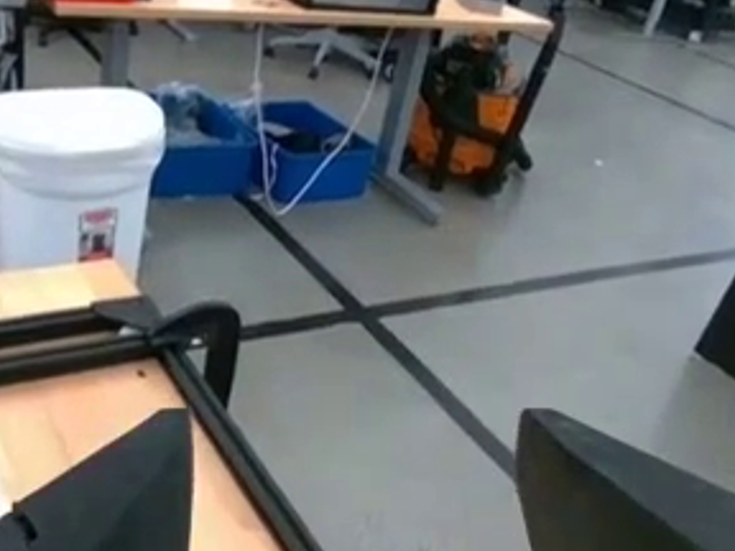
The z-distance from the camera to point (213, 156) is 9.9 ft.
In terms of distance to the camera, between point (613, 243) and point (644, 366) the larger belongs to point (613, 243).
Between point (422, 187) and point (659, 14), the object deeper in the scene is point (659, 14).
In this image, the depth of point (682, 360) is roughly 9.1 ft.
